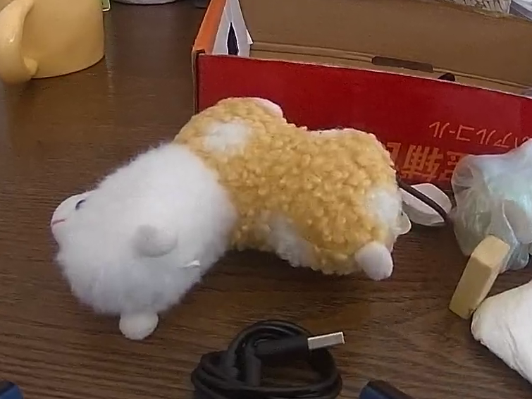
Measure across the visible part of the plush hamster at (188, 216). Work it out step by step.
Physical size ~ 12.6 cm
Endpoints: (58, 249), (392, 167)
Size in the image = sqrt((392 - 58)**2 + (249 - 167)**2) = 344 px
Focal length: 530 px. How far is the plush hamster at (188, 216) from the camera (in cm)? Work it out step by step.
Depth = focal length * physical size / size in the image = 530 * 12.6 / 344 = 19.4 cm
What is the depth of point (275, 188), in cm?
18.8
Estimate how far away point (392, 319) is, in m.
0.202
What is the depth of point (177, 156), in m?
0.201
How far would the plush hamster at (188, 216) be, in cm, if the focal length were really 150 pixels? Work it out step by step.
Depth = focal length * physical size / size in the image = 150 * 12.6 / 344 = 5.5 cm
